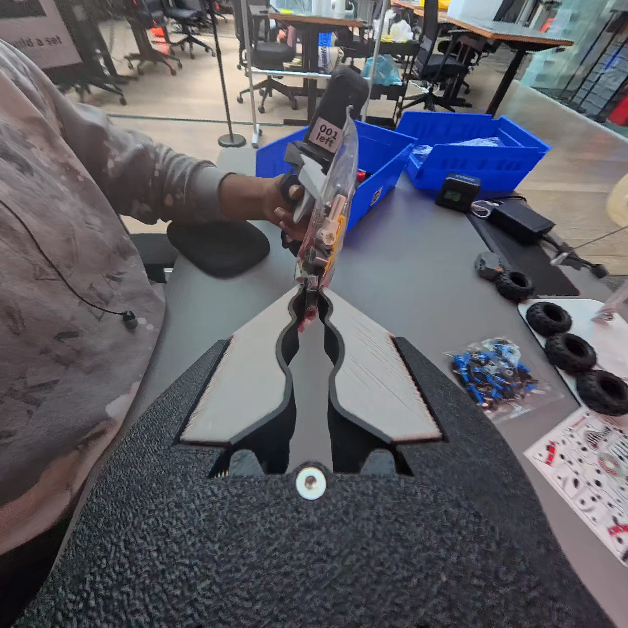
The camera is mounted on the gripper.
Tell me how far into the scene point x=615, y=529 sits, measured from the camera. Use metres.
~0.256 metres
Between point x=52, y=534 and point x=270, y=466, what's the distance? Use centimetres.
~21.3 centimetres
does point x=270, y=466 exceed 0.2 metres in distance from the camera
Yes
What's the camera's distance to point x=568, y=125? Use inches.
~129.7 inches
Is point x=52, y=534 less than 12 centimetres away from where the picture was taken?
No
